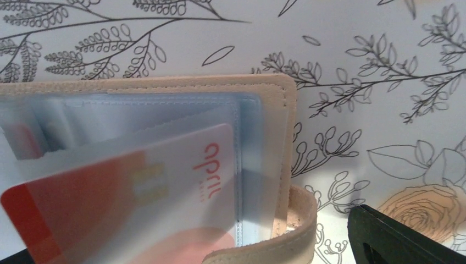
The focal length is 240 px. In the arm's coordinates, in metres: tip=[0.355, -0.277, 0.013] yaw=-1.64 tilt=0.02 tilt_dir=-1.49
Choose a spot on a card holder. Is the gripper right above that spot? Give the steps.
Card holder: pixel (91, 113)
Going straight down, the gripper lands at: (238, 217)
Offset right in the image ≈ -0.046 m
Offset up in the image ≈ 0.047 m
Image right, in the arm's axes = (cos(yaw), sin(yaw)) = (cos(-1.64), sin(-1.64)) = (-0.069, -0.998)
Image up, in the arm's axes = (-sin(yaw), cos(yaw)) = (0.998, -0.069)
Move = offset right * image right + offset up * image up = -0.046 * (-0.069, -0.998) + 0.047 * (0.998, -0.069) = (0.050, 0.043) m
New position = tip + move = (0.355, -0.277) + (0.050, 0.043) = (0.405, -0.234) m
Length of the move = sqrt(0.050^2 + 0.043^2) = 0.066 m
Lined up (within 0.02 m)? 0.066 >= 0.02, so no
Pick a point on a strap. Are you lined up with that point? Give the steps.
Strap: pixel (288, 249)
Going straight down, the gripper lands at: (238, 217)
Offset right in the image ≈ 0.016 m
Offset up in the image ≈ 0.007 m (measured parallel to the ground, though from here the point appears below the landing spot)
Image right, in the arm's axes = (cos(yaw), sin(yaw)) = (cos(-1.64), sin(-1.64)) = (-0.069, -0.998)
Image up, in the arm's axes = (-sin(yaw), cos(yaw)) = (0.998, -0.069)
Move = offset right * image right + offset up * image up = 0.016 * (-0.069, -0.998) + 0.007 * (0.998, -0.069) = (0.006, -0.016) m
New position = tip + move = (0.355, -0.277) + (0.006, -0.016) = (0.361, -0.293) m
Length of the move = sqrt(0.006^2 + (-0.016)^2) = 0.017 m
Lined up (within 0.02 m)? 0.017 < 0.02, so yes
